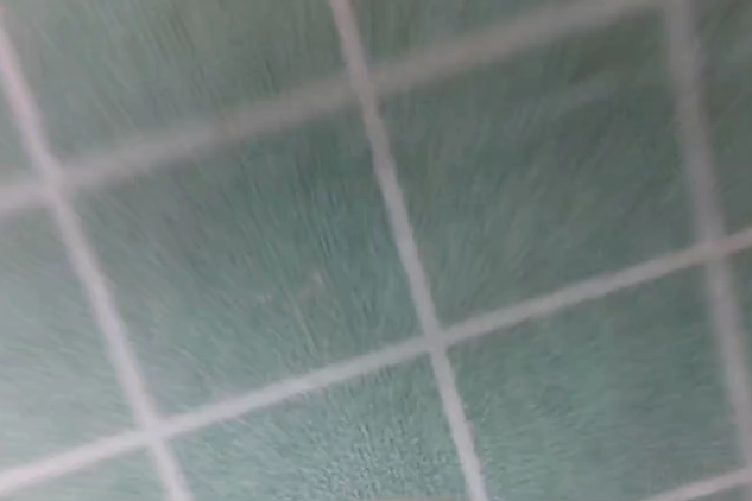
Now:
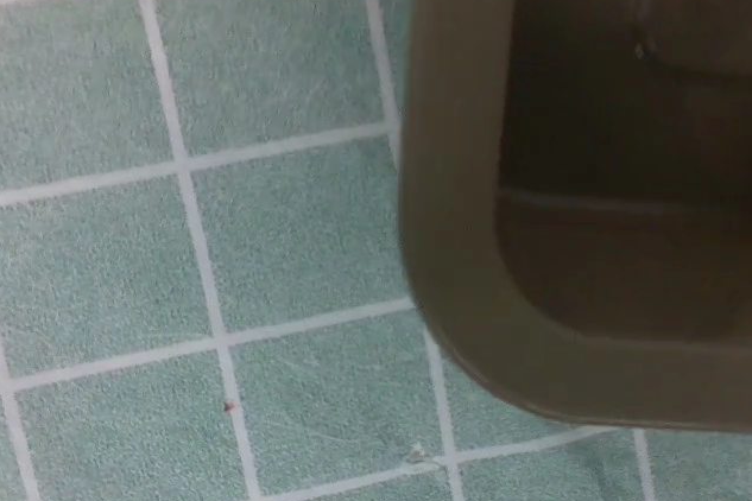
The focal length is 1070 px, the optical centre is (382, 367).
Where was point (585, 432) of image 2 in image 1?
out of view
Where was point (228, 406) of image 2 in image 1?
out of view
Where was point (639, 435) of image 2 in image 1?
out of view
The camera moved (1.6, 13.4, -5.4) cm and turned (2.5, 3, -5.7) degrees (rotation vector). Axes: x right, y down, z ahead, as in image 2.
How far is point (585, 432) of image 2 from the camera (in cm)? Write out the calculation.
Same point in image 1: out of view, so can't triangulate
Depth by eye ≈ 26.1 cm
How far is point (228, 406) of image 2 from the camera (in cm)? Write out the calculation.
Same point in image 1: out of view, so can't triangulate
Depth by eye ≈ 24.6 cm
